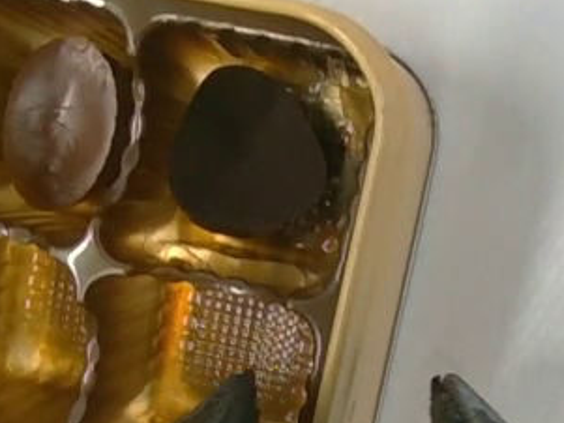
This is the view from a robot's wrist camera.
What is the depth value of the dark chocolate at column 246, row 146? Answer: 0.157 m
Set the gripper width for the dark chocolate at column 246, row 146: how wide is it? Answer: 0.030 m
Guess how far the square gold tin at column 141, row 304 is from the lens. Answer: 0.168 m
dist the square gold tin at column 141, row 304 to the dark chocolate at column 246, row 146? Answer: 0.040 m
